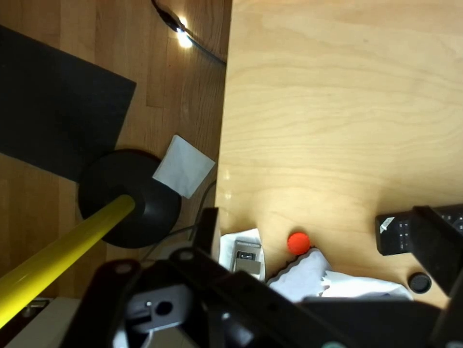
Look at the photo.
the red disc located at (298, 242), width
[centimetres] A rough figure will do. 3 centimetres.
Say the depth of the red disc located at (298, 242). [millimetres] 488 millimetres.
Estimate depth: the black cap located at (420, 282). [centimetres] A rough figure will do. 50 centimetres.
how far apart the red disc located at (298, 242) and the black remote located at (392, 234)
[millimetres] 124 millimetres.
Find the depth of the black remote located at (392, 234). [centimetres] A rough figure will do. 47 centimetres.
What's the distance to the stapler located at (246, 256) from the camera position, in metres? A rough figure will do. 0.48 metres.
